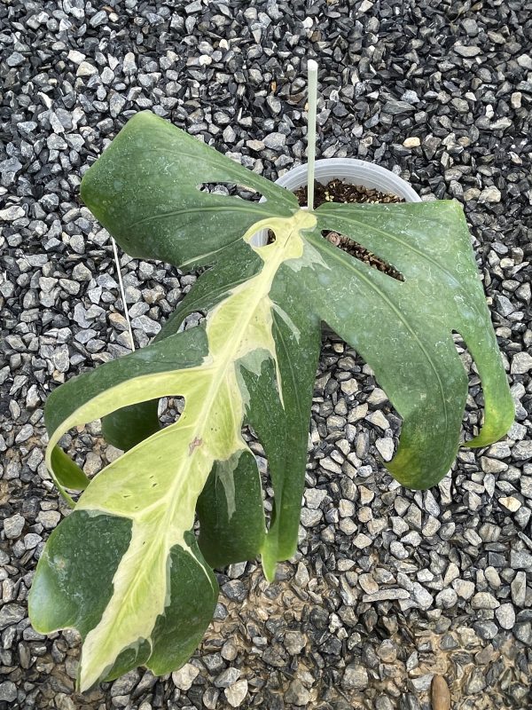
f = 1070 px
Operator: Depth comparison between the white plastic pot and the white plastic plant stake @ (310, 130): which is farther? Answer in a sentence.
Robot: Of the white plastic pot and the white plastic plant stake @ (310, 130), the one farther from the camera is the white plastic pot.
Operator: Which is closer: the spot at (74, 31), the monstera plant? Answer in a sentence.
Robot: Of the spot at (74, 31) and the monstera plant, the lower depth value goes to the monstera plant.
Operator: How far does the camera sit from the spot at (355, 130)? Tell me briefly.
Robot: The scene depth at the spot at (355, 130) is 119.3 cm.
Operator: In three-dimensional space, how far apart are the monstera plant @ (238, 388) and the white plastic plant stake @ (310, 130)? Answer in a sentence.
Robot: Going straight from the monstera plant @ (238, 388) to the white plastic plant stake @ (310, 130) covers 19.5 cm.
